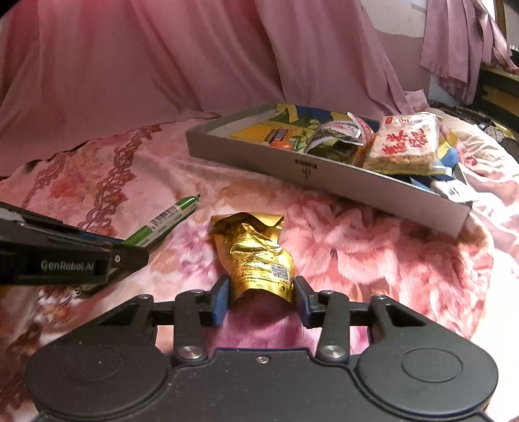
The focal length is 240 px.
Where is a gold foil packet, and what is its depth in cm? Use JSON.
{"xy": [251, 255], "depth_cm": 14.7}
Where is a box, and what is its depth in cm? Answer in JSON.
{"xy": [395, 197], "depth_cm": 19.9}
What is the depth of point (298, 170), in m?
0.245
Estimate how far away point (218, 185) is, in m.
0.261
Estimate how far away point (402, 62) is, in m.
0.550
